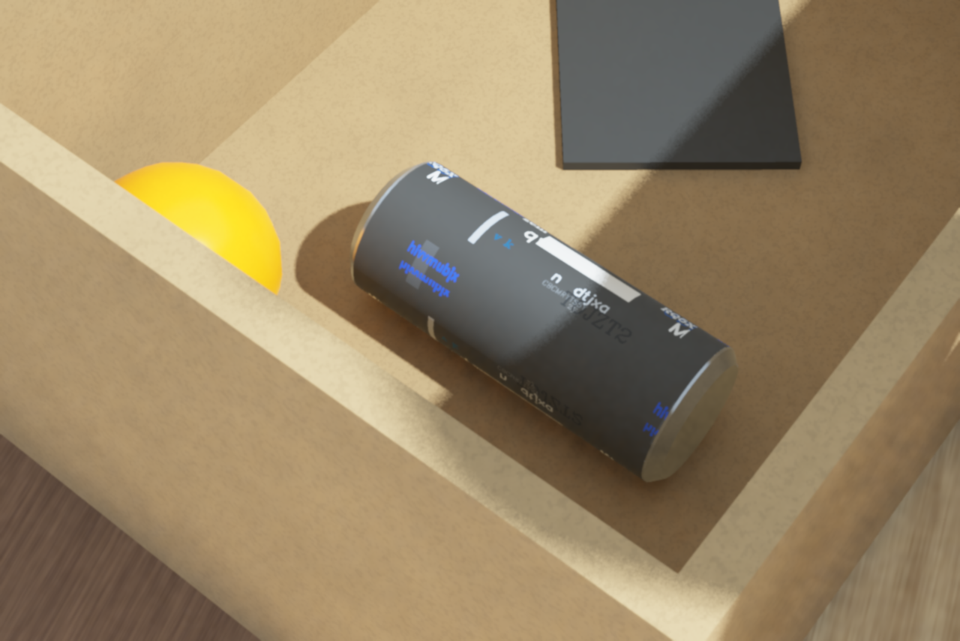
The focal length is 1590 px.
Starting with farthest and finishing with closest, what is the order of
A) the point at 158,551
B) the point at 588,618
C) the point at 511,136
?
1. the point at 511,136
2. the point at 158,551
3. the point at 588,618

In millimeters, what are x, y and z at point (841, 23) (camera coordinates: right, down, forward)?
(150, -123, 659)

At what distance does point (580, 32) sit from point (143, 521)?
274mm

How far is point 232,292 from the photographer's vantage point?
12.94 inches

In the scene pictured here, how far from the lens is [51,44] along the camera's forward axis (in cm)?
50.9

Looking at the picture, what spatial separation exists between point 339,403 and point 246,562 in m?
0.157

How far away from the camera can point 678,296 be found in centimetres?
58.7

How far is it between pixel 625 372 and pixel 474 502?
0.698 feet

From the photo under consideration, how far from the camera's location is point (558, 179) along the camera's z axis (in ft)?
2.020

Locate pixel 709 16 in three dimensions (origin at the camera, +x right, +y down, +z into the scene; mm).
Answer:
(94, -125, 654)

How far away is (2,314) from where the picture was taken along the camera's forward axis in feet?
1.441

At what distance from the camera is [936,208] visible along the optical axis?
0.609 metres

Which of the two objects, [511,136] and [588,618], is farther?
[511,136]

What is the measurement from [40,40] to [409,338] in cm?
16.6

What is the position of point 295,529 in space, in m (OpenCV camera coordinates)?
(-0.047, 0.053, 0.400)

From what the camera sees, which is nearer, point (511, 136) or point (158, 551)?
point (158, 551)

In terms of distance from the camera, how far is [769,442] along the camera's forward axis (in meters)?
0.555

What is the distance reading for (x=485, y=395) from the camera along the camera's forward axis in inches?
22.23

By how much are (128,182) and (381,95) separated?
0.141 meters

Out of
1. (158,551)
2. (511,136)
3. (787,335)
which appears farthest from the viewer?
(511,136)

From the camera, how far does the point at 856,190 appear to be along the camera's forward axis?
0.613m

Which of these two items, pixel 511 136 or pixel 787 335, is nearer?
pixel 787 335

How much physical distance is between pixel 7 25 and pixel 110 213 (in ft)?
0.575
